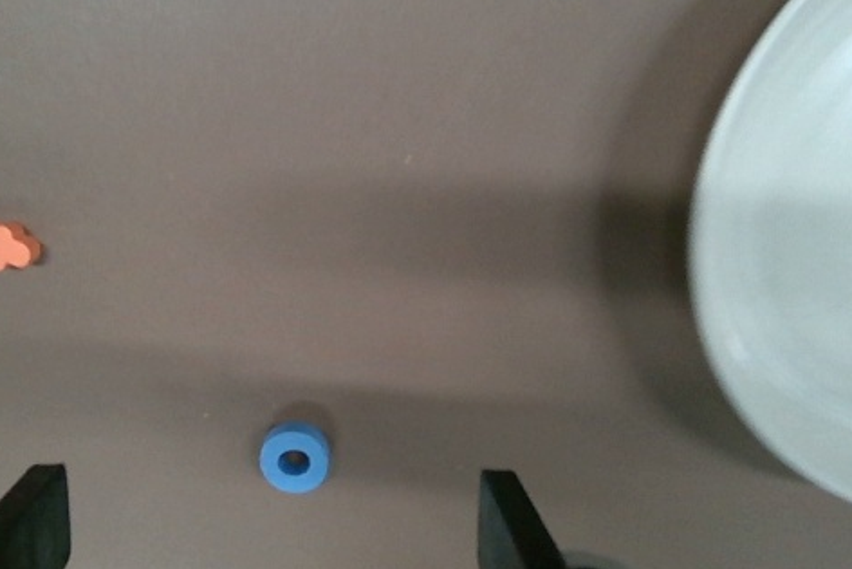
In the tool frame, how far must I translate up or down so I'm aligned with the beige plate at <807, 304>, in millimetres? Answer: Up: 30 millimetres
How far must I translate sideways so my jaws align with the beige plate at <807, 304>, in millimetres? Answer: Right: 164 millimetres
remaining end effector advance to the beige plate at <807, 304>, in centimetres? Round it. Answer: 6 centimetres
